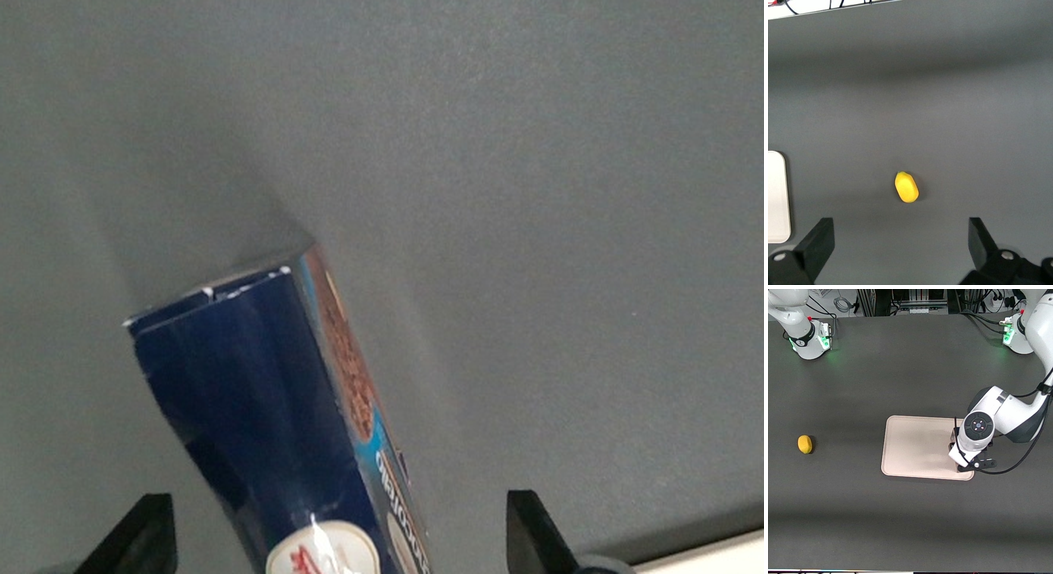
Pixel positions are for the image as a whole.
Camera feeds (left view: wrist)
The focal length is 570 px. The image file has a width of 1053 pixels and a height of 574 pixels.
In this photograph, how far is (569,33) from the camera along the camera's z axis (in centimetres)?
22.3

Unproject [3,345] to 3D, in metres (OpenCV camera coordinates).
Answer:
(-0.178, 0.027, 0.264)

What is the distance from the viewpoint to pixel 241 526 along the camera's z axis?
0.132 m

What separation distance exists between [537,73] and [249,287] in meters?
0.161

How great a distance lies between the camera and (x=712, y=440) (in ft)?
0.833

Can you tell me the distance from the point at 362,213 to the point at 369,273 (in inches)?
1.06

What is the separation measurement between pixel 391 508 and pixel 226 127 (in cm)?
16.5

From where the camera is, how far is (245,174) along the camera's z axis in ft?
0.793

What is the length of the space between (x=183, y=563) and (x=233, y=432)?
7.85 inches

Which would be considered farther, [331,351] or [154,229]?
[154,229]

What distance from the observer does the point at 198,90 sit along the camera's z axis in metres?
0.236

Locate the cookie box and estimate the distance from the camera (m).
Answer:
(263,420), 0.124 m

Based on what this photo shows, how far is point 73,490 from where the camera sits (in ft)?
0.905

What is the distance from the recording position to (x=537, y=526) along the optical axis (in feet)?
0.406

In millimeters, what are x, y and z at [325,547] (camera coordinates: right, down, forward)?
(-13, 60, 129)

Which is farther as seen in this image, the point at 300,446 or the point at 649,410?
the point at 649,410

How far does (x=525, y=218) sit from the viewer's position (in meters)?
0.239
